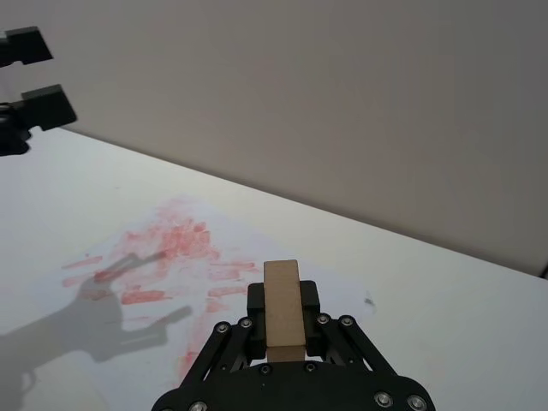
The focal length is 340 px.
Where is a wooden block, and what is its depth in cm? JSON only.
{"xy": [286, 342], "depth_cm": 14.2}
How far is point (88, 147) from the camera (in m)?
0.547
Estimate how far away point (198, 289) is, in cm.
32.3
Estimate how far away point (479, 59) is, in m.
0.281
